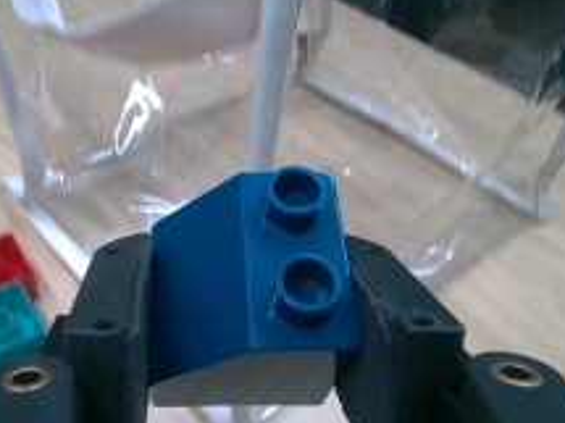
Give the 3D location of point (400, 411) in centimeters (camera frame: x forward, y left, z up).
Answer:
(7.2, -1.4, -2.5)

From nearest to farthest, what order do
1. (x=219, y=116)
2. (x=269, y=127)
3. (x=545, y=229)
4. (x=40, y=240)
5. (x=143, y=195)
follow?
(x=269, y=127)
(x=40, y=240)
(x=143, y=195)
(x=545, y=229)
(x=219, y=116)

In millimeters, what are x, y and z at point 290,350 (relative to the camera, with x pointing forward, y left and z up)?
(76, -1, -18)

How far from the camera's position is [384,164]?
0.385 metres

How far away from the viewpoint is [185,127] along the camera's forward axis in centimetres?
38.1

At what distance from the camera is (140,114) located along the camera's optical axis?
384 mm

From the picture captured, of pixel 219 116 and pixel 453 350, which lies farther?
pixel 219 116

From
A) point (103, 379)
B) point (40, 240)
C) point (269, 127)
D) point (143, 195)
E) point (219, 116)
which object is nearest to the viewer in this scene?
point (103, 379)

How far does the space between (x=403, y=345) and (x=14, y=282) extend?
0.689ft

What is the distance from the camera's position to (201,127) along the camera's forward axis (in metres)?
0.383

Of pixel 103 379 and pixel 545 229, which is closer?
pixel 103 379

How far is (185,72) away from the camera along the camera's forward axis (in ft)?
1.426

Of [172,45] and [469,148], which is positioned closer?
[172,45]

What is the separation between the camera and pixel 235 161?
362 mm

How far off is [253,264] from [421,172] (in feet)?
1.046

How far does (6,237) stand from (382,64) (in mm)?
332

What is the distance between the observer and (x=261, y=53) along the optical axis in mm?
153

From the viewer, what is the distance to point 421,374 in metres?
0.071

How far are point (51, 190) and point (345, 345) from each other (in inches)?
10.79

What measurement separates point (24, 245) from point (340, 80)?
27.2 cm

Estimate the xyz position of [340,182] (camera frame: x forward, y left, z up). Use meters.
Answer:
(0.364, -0.034, 0.018)

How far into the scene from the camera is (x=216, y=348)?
79 millimetres

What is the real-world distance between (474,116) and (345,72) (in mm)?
99
